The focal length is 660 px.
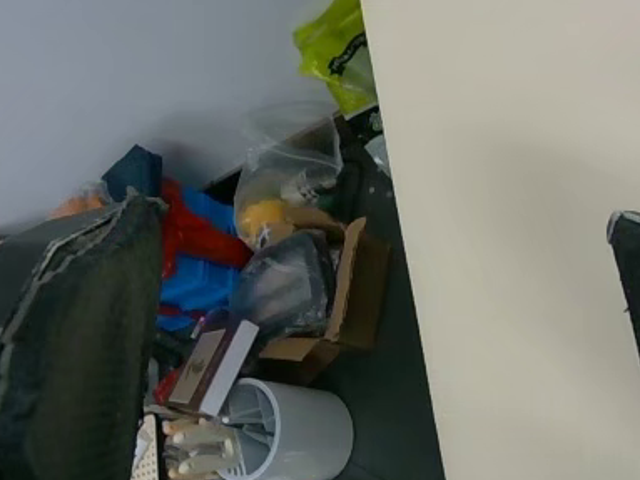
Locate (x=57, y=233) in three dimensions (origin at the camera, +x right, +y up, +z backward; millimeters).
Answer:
(-30, 1, -79)

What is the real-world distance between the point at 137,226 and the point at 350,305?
80.4 cm

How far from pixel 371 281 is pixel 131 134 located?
1.430 feet

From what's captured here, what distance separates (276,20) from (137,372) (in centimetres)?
84.3

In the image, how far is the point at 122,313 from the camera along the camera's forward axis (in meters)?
0.081

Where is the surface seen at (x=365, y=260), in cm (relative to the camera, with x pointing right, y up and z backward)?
(6.2, -2.8, -89.4)

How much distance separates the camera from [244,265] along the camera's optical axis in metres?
1.002

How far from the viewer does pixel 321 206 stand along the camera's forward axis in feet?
3.341

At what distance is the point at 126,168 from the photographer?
3.226ft

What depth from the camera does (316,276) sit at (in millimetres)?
903

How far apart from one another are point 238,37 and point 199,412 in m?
0.501

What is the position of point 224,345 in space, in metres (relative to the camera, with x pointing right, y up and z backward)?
(-0.128, -0.143, -0.899)

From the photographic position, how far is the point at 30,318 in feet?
0.210

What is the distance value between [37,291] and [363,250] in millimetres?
831

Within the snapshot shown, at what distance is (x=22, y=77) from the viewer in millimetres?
913

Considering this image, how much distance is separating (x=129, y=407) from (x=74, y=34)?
0.877 metres

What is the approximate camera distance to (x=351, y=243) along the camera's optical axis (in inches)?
35.02

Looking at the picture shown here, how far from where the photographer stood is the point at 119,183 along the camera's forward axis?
0.981 m
